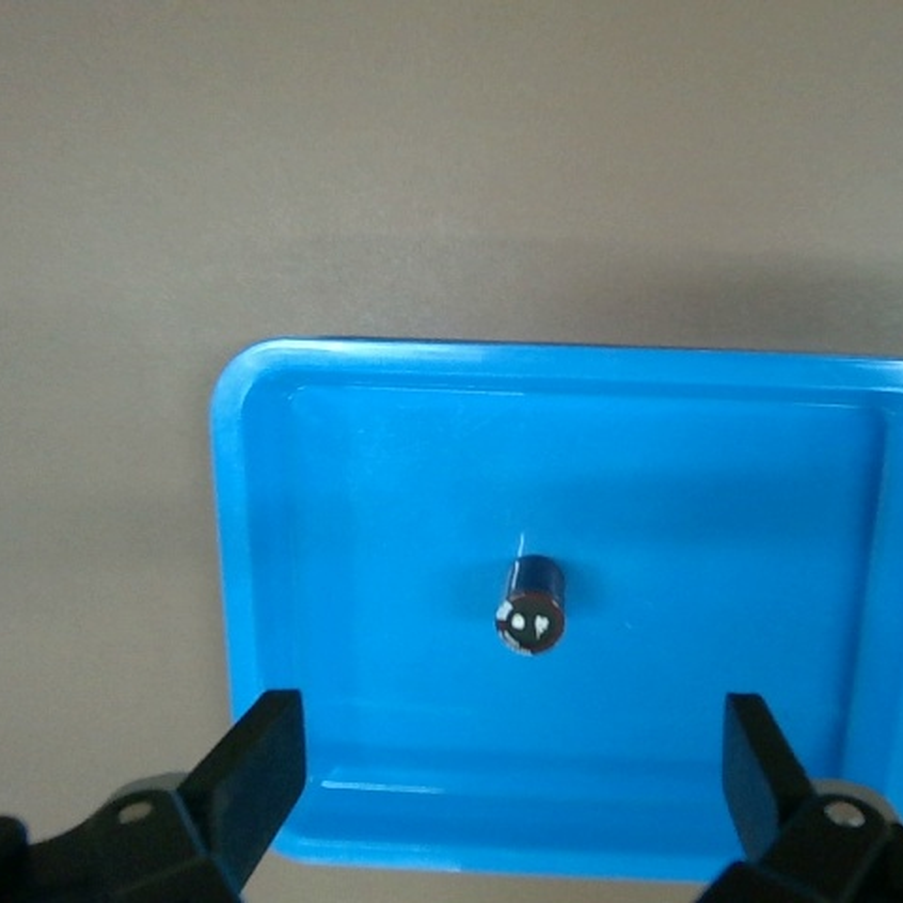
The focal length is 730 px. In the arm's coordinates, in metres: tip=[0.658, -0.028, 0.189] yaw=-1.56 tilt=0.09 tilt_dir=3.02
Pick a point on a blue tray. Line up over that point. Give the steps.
Blue tray: pixel (744, 512)
Where the gripper would land: (542, 515)
Gap right in the picture ≈ 0.098 m
Gap up in the picture ≈ 0.000 m
Picture right, in the arm's axes = (cos(yaw), sin(yaw)) = (cos(-1.56), sin(-1.56)) = (0.011, -1.000)
Picture up, in the arm's axes = (-sin(yaw), cos(yaw)) = (1.000, 0.011)
Move = gap right * picture right + gap up * picture up = 0.098 * (0.011, -1.000) + 0.000 * (1.000, 0.011) = (0.001, -0.098) m
Target = tip + move = (0.658, -0.028) + (0.001, -0.098) = (0.659, -0.126) m
Length of the move = sqrt(0.001^2 + (-0.098)^2) = 0.098 m
Already lined up (within 0.02 m)? 0.098 >= 0.02, so no
